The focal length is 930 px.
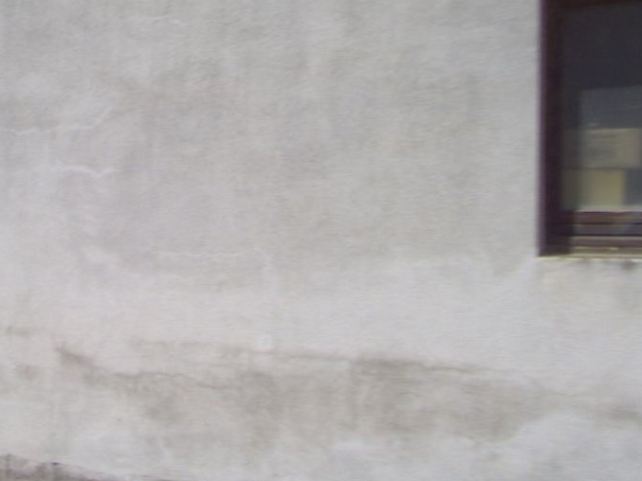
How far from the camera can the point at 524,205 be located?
3331mm

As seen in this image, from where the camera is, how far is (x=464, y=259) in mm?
3399

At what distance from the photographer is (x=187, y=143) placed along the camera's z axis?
375 centimetres

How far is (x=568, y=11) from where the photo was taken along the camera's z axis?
3.46 meters

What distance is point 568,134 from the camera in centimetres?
345

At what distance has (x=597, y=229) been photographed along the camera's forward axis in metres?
3.42

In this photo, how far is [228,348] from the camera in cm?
369

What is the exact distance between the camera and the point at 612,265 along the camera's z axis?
3.26 metres
